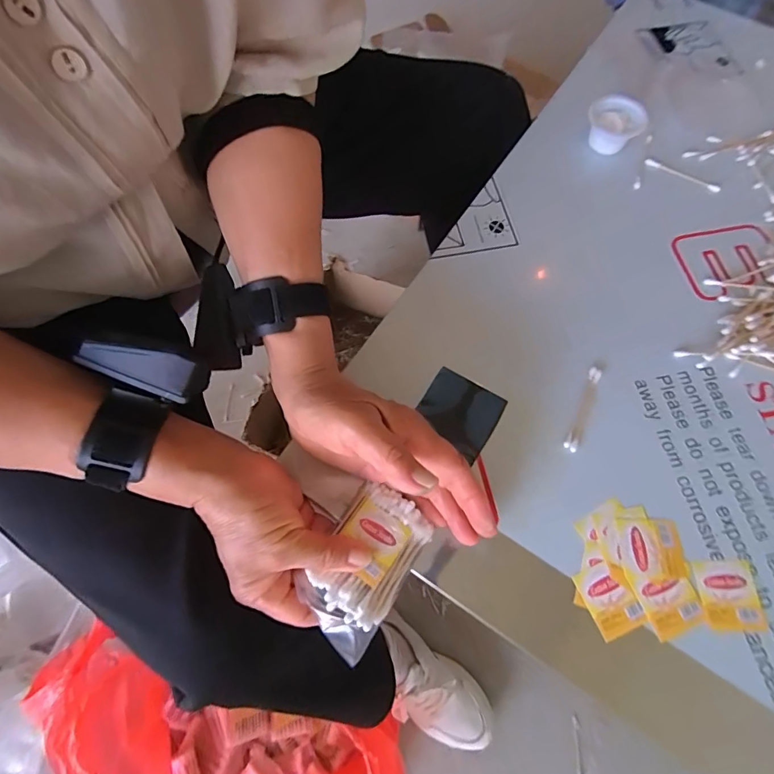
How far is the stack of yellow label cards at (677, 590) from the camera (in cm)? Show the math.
Edges: (571, 576), (753, 576)
True size ≈ 12.6 cm
Size in the image = 753 - 571 = 182 px
Focal length ≈ 450 px
Distance from the camera = focal length × true size / size in the image = 450 × 12.6 / 182 = 31.2 cm
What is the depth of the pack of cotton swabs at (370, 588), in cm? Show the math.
Edges: (404, 496), (322, 633)
True size ≈ 10.5 cm
Size in the image = √((404 - 322)² + (633 - 496)²) = 160 px
Distance from the camera = focal length × true size / size in the image = 450 × 10.5 / 160 = 29.5 cm
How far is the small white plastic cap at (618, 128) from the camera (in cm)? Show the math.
Edges: (614, 94), (614, 154)
True size ≈ 6.0 cm
Size in the image = 154 - 94 = 60 px
Distance from the camera = focal length × true size / size in the image = 450 × 6.0 / 60 = 45.0 cm
